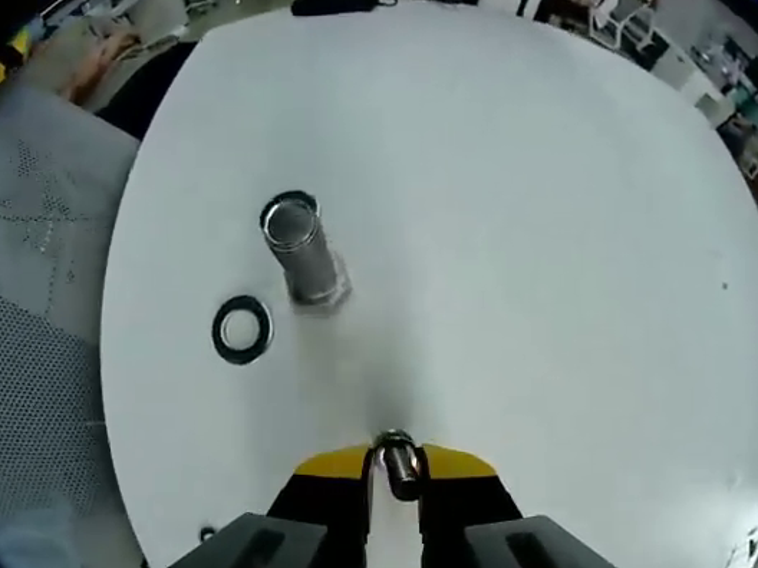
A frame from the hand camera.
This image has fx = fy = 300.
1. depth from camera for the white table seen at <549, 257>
Around 16.5 cm.
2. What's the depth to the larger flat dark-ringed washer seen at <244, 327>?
The depth is 14.8 cm.
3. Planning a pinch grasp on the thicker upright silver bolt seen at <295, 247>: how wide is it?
Looks like 1.8 cm.
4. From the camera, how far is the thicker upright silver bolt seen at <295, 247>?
Somewhere near 8.9 cm.
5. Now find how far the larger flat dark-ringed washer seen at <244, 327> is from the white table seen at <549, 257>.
roughly 18.0 cm
